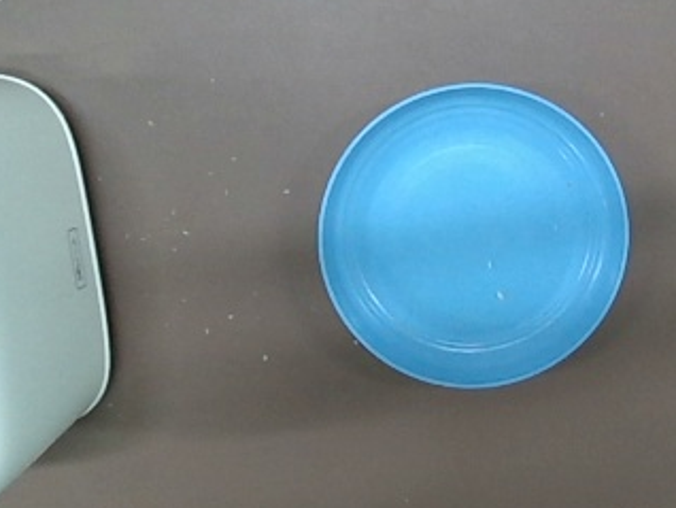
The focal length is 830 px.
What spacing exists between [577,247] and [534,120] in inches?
3.51

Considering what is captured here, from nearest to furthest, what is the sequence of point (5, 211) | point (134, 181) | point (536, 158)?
point (5, 211), point (536, 158), point (134, 181)

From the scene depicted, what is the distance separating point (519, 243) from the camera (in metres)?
0.533

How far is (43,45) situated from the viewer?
54.0 centimetres

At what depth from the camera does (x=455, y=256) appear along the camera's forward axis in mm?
539

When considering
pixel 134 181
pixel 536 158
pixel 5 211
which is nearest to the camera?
pixel 5 211

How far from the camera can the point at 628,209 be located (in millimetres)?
530

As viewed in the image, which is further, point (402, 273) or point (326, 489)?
point (326, 489)

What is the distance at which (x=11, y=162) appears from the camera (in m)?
0.461

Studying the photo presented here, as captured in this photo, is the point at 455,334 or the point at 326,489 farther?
the point at 326,489

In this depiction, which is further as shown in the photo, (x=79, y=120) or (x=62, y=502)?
(x=62, y=502)

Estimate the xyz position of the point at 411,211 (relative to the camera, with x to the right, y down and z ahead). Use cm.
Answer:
(4.9, -2.8, 53.4)

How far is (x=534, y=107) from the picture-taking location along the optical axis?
0.502 m

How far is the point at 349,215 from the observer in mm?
532

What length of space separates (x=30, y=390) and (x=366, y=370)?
8.38 inches

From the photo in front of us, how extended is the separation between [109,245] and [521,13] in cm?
30.9

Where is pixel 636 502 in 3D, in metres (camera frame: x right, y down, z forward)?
(0.214, 0.178, 0.573)

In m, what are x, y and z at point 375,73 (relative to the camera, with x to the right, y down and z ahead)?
(0.025, -0.116, 0.526)

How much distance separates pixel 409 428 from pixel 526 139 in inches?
8.46

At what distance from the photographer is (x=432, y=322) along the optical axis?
1.798 feet

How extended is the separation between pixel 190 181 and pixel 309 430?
0.188 m

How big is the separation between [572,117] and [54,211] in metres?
0.315

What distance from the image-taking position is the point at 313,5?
0.520 m
